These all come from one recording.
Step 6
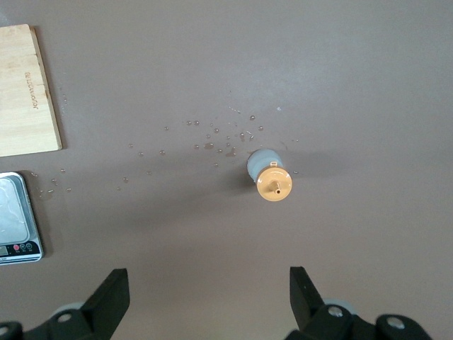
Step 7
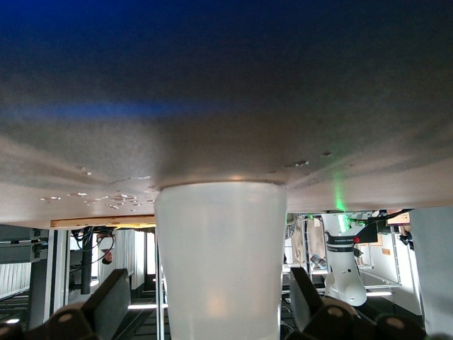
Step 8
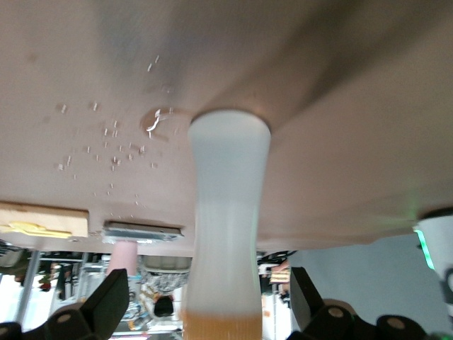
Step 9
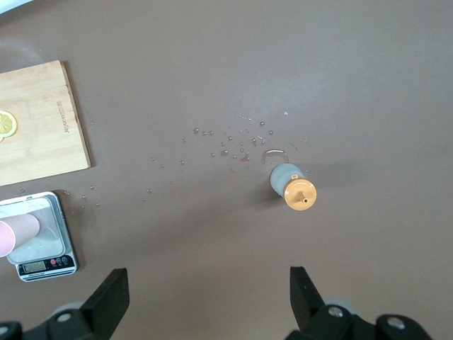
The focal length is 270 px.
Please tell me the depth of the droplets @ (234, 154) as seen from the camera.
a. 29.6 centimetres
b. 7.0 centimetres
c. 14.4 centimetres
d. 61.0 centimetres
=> d
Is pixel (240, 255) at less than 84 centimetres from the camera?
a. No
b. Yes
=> b
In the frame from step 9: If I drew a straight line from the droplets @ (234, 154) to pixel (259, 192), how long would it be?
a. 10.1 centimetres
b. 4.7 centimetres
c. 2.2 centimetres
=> a
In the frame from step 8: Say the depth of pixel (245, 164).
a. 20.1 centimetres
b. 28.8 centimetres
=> a
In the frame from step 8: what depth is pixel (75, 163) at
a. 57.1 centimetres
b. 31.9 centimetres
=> b
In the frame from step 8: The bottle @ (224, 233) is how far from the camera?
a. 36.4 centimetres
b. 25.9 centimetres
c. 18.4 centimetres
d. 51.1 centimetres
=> c
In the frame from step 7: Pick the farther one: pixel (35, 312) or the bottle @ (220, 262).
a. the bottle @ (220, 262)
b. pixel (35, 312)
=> b
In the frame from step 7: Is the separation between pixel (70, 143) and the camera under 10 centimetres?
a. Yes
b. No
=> a
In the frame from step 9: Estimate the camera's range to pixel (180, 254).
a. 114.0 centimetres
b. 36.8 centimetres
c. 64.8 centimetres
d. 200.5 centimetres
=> c
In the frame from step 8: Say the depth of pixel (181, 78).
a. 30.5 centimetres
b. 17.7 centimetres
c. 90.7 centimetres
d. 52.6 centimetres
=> b
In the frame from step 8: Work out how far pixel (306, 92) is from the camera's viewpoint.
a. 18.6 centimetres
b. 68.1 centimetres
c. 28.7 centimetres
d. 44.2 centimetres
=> a
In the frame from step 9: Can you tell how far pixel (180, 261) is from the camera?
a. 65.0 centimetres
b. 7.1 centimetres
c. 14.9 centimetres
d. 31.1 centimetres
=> a
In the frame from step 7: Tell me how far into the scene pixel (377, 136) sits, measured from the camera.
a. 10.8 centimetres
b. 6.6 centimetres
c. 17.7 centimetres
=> b
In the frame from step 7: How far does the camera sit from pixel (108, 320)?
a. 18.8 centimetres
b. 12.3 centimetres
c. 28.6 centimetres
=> b
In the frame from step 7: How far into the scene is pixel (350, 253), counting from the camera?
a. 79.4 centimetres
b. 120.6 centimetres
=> b
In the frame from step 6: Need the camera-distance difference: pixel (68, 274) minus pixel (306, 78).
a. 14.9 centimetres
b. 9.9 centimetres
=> b
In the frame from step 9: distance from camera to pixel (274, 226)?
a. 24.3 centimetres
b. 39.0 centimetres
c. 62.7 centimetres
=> c
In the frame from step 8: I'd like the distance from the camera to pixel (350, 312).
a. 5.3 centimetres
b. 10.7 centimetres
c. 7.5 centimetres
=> b
